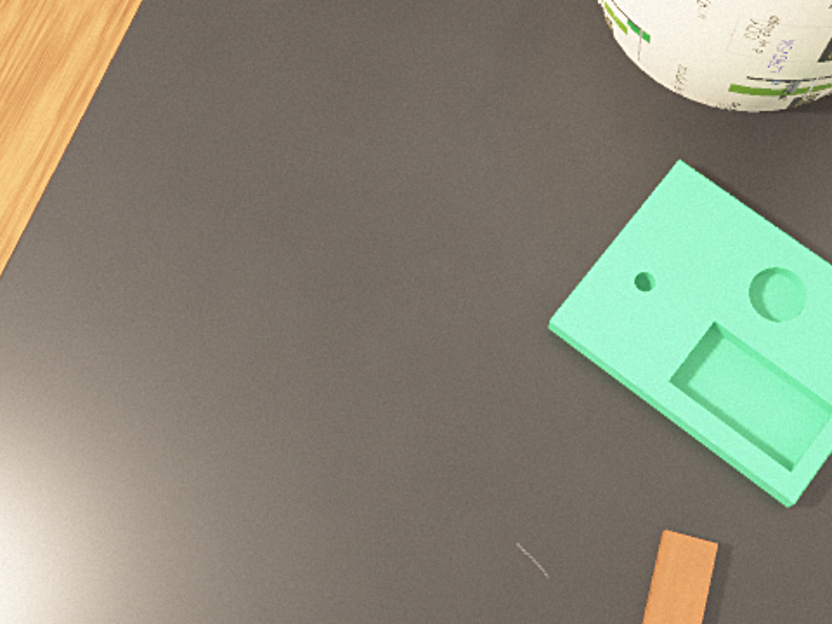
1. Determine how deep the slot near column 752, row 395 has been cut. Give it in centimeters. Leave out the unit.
0.7
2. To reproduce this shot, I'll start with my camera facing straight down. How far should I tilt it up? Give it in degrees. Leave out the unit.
17
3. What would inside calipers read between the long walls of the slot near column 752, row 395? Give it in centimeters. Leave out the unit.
2.4
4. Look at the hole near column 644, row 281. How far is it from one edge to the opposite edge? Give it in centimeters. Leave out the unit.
0.7
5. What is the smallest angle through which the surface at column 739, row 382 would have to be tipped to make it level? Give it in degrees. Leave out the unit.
0
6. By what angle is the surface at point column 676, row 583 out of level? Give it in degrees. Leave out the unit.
0
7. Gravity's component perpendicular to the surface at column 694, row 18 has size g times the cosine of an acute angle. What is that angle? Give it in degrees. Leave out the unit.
85
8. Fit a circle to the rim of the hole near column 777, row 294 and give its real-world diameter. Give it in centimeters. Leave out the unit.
1.8
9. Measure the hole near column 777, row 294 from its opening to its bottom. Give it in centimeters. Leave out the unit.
0.6
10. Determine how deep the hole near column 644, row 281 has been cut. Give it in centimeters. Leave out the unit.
0.6
